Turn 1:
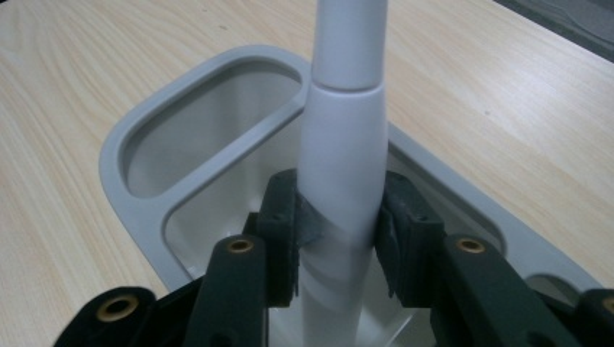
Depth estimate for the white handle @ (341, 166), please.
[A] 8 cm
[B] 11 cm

[A]

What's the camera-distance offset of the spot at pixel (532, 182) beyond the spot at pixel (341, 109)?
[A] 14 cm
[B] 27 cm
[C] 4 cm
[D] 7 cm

[A]

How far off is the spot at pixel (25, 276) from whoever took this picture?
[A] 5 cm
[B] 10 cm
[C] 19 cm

[C]

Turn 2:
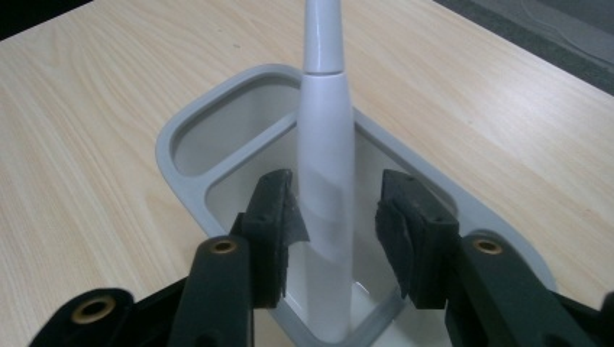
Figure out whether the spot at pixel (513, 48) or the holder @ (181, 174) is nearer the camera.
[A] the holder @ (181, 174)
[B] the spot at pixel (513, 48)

[A]

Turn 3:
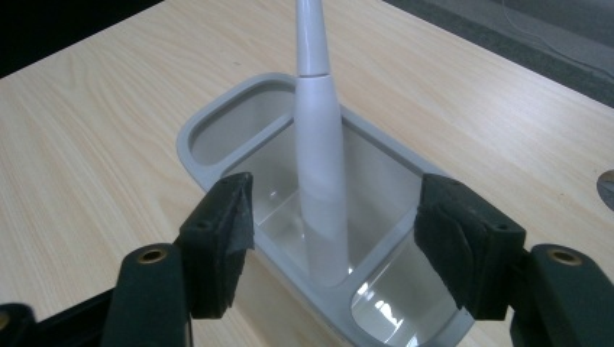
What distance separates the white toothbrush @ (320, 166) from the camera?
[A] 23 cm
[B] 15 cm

[B]

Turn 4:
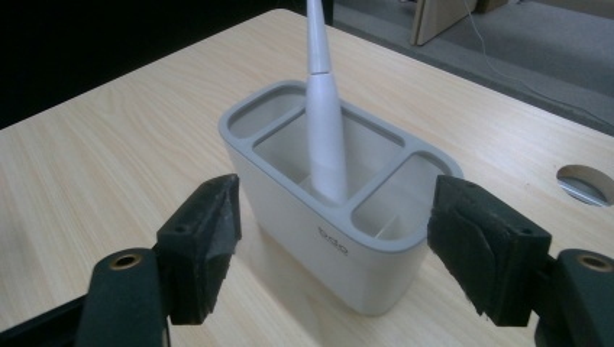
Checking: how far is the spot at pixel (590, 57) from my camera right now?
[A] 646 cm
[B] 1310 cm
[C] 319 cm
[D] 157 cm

[D]

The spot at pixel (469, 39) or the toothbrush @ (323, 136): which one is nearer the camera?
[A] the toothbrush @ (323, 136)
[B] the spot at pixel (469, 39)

[A]

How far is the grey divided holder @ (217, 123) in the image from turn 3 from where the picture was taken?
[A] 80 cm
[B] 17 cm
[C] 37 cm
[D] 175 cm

[B]

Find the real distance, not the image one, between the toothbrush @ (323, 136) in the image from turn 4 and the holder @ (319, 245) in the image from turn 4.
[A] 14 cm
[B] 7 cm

[B]

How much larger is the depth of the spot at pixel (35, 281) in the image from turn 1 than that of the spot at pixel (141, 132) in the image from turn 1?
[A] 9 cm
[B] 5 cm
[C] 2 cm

[A]

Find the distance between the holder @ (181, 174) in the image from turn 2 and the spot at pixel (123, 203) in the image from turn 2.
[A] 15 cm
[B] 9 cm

[A]

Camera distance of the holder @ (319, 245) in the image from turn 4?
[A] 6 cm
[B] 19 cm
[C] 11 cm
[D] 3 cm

[B]

